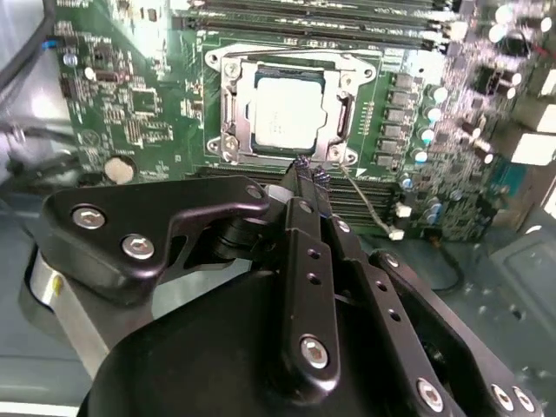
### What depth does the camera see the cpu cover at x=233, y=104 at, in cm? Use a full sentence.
Seen from the camera, the cpu cover at x=233, y=104 lies at a depth of 21.5 centimetres.

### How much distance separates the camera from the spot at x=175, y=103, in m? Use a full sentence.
Looking through the camera, the spot at x=175, y=103 is about 0.221 metres away.

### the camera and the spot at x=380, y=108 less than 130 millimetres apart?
nope

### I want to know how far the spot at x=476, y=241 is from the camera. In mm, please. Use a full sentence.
The spot at x=476, y=241 appears at a camera distance of 268 millimetres.

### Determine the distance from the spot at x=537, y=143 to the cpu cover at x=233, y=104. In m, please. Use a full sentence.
The segment joining the spot at x=537, y=143 and the cpu cover at x=233, y=104 has a length of 0.181 metres.

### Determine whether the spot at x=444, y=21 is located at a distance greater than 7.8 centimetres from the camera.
yep

